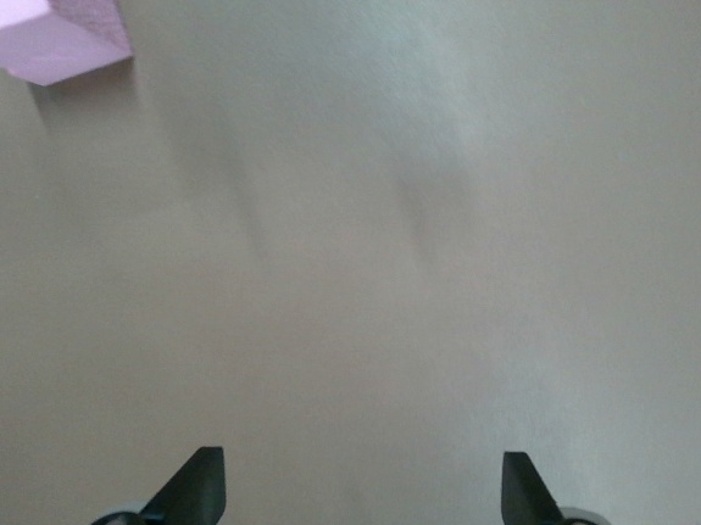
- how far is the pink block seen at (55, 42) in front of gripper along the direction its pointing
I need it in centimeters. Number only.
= 9.7
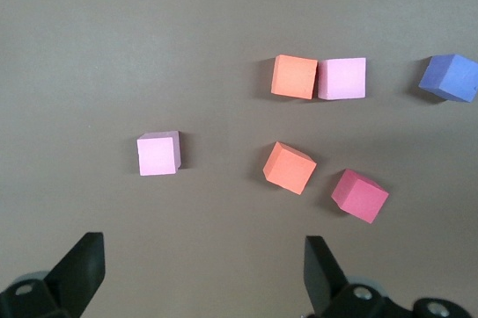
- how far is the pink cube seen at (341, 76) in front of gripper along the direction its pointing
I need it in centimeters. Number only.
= 38.0
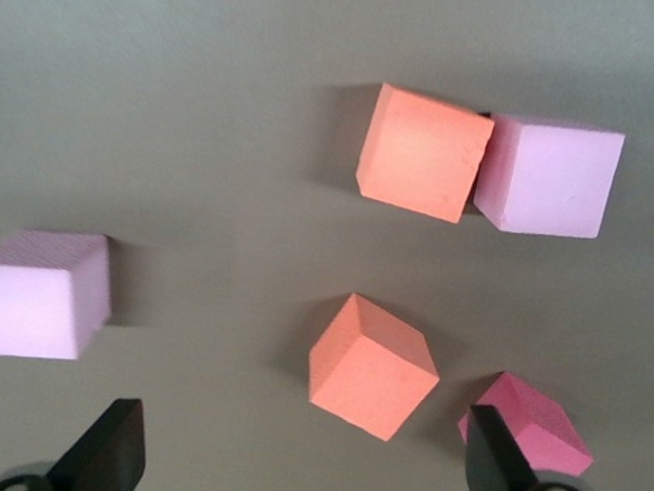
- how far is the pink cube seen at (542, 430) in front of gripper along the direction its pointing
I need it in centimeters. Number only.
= 20.0
